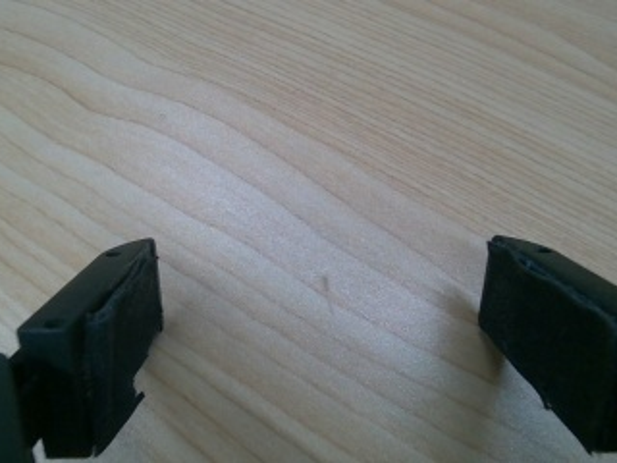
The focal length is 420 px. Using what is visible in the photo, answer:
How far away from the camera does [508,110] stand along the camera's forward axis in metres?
0.141

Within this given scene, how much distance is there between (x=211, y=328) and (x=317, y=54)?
103 millimetres

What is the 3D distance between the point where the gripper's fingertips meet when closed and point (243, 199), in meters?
0.027

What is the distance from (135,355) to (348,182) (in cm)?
7.6

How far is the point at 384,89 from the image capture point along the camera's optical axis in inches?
5.62

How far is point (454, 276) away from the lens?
11.1 centimetres

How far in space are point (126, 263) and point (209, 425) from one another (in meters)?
0.043

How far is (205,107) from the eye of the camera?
0.444 ft

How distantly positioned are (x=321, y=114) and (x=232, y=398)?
0.089 meters

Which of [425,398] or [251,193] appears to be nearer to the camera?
[425,398]

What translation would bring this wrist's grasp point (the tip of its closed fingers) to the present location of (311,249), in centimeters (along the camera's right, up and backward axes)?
(-0.2, 0.2, 0.0)

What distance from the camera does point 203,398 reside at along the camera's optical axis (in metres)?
0.093

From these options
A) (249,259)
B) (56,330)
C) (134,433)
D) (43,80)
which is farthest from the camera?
(43,80)

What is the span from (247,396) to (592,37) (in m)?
0.174

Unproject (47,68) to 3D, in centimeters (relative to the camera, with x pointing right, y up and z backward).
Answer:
(-9.1, 5.7, -14.1)

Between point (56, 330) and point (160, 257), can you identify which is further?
point (160, 257)

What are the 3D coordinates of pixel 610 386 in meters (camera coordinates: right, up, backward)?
(0.042, -0.022, -0.061)

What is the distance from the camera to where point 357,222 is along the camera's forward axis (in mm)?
117

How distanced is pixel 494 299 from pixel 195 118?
100 mm

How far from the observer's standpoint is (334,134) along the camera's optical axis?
13.3cm

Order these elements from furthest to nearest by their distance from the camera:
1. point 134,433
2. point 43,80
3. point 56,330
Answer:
point 43,80
point 134,433
point 56,330

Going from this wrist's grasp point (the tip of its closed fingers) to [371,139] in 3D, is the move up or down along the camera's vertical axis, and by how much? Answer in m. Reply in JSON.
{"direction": "up", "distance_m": 0.035}

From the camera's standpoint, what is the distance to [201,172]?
123 mm

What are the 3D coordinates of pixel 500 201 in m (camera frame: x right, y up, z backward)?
(0.055, 0.009, -0.123)

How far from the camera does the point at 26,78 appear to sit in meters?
0.138

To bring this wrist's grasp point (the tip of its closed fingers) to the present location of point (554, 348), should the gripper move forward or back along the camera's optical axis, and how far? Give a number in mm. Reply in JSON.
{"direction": "back", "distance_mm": 41}

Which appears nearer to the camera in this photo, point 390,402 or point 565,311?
point 565,311
